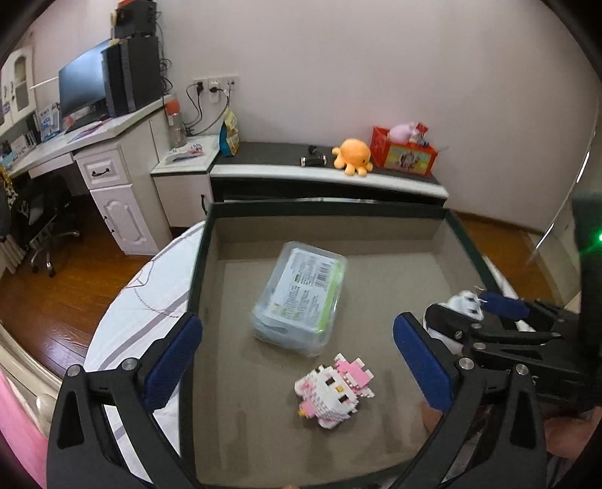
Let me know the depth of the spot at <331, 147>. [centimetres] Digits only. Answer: 117.3
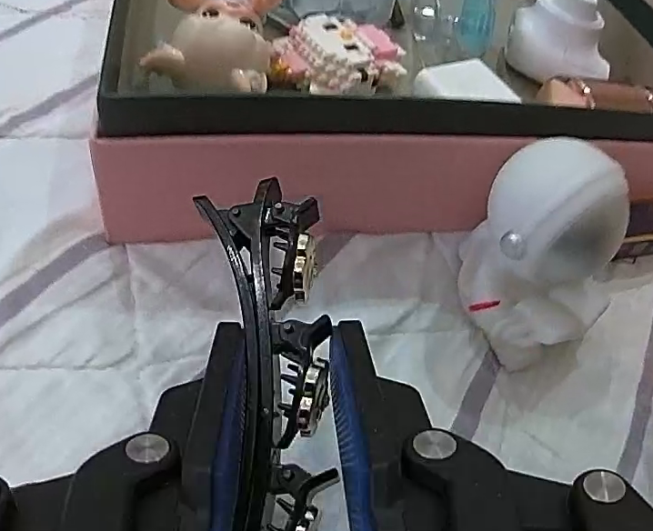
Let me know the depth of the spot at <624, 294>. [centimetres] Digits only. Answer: 20.3
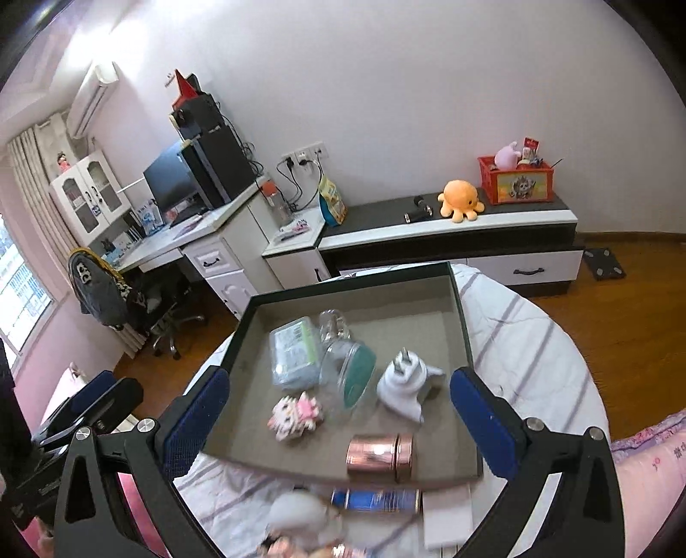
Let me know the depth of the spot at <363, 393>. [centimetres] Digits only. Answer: 26.6
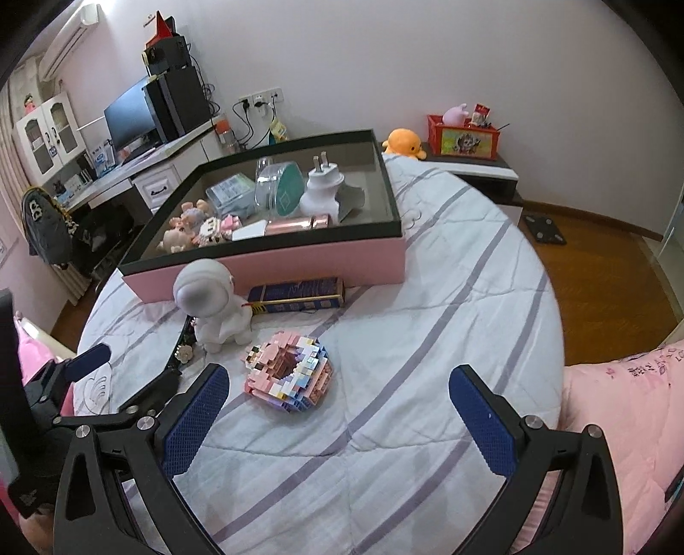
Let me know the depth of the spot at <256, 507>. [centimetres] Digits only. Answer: 11.2
